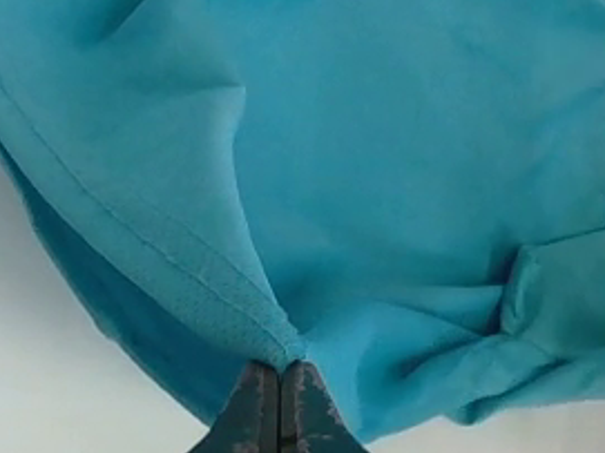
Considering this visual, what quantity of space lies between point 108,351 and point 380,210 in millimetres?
164

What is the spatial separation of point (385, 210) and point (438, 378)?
88mm

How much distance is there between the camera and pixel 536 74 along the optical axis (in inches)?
20.73

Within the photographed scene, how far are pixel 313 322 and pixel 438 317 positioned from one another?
0.287 ft

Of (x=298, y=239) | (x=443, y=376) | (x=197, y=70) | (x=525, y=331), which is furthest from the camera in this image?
(x=525, y=331)

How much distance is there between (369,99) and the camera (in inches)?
16.88

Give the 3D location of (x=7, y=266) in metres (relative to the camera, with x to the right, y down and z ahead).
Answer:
(-0.104, 0.014, 0.305)

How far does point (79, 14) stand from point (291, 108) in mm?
111

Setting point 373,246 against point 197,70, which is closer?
point 197,70

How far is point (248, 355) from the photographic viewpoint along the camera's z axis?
14.6 cm

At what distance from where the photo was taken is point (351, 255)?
42.0cm

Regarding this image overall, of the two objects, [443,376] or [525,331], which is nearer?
[443,376]

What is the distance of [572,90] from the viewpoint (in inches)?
21.72

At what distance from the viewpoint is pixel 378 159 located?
43.5 cm

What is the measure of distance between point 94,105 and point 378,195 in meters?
0.188

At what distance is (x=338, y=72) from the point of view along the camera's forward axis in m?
0.413

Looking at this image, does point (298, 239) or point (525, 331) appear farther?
point (525, 331)

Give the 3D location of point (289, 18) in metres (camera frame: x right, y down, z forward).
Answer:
(-0.006, -0.091, 0.390)

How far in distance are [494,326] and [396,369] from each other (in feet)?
0.277

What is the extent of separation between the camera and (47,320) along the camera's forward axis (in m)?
0.316

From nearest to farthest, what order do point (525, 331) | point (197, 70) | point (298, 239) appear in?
point (197, 70), point (298, 239), point (525, 331)

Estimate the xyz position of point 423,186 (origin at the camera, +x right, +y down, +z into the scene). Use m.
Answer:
(0.063, -0.021, 0.459)

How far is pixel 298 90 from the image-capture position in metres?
0.396
